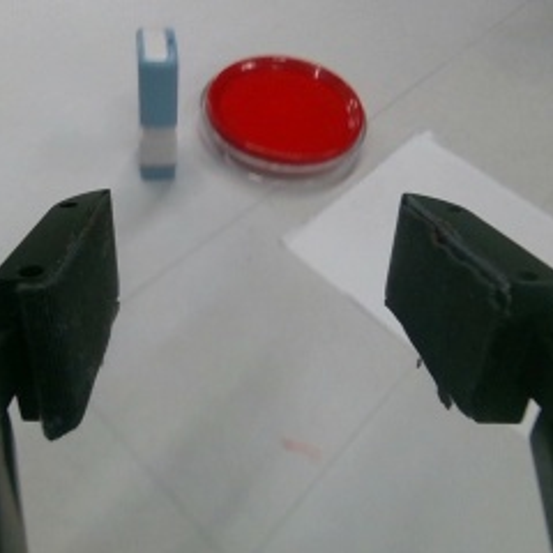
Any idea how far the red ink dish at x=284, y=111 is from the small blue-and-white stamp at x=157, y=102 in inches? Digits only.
2.9

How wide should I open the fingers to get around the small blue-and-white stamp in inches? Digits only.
0.6

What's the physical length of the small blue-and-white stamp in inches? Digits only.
2.4

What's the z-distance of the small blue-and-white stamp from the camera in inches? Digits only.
7.5

